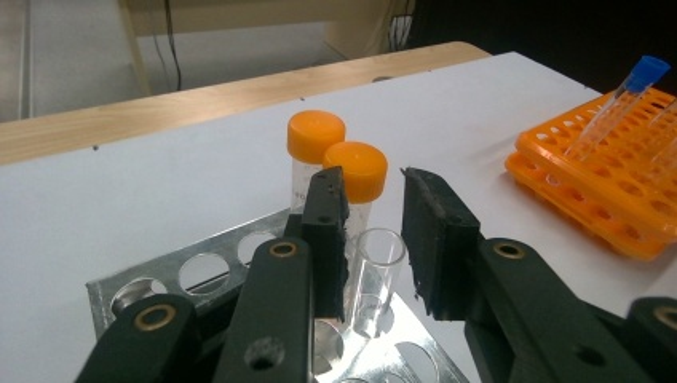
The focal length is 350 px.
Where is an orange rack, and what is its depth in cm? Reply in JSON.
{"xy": [602, 190], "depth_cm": 24.6}
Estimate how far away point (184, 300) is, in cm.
6.3
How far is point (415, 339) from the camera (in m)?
0.198
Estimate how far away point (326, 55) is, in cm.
206.2
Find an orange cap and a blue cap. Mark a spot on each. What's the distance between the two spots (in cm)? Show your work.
Orange cap: pixel (358, 157), depth ≈ 9.5 cm
Blue cap: pixel (650, 69), depth ≈ 21.8 cm
Difference across the image ≈ 20.4 cm
Depth difference = 21.8 − 9.5 = 12.3 cm
Distance = √(difference across the image² + depth difference²) = √(20.4² + 12.3²) = 23.8 cm
